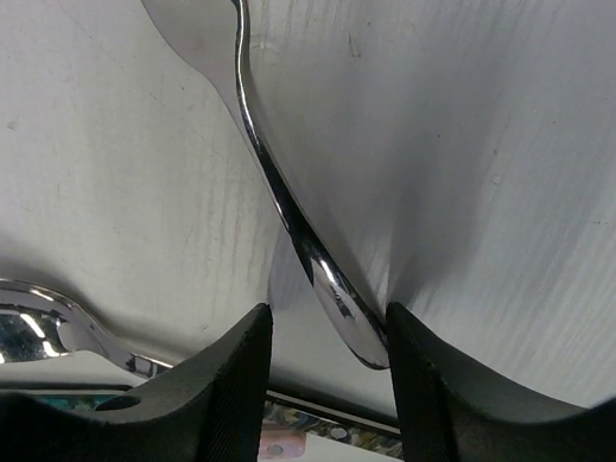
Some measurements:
In a horizontally flipped, selfie-style version of this photo, is the spoon bowl at (0, 328) on the right or left? -> right
Imagine wiping the image blank with a sideways stroke beginning at the left border. Does the spoon bowl at (0, 328) vanish ahead of the centre point? -> yes
